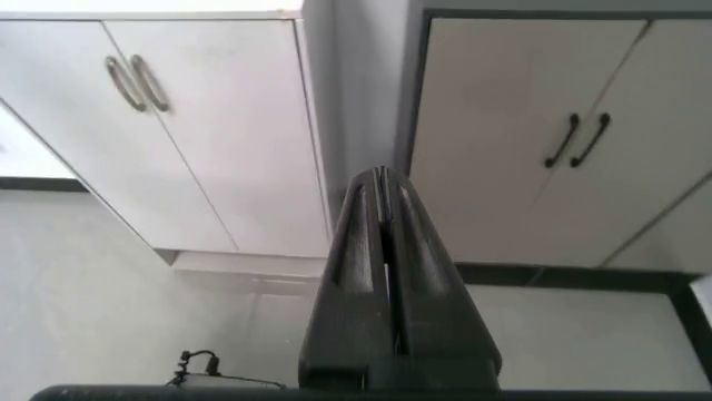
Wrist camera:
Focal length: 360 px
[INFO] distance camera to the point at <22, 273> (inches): 45
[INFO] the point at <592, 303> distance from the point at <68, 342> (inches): 62
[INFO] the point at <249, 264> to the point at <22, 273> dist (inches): 28
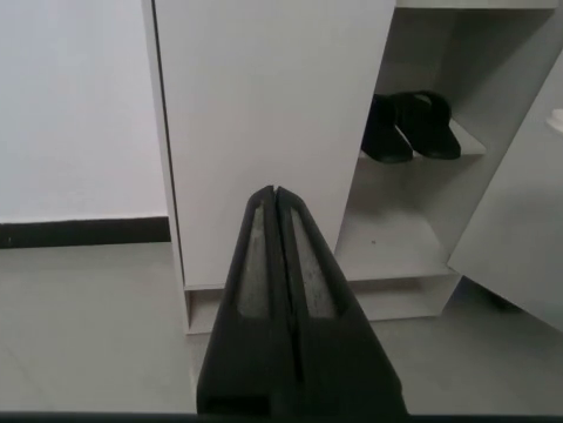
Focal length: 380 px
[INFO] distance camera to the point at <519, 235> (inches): 26
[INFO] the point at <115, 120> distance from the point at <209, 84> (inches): 15
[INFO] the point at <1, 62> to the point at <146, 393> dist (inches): 26
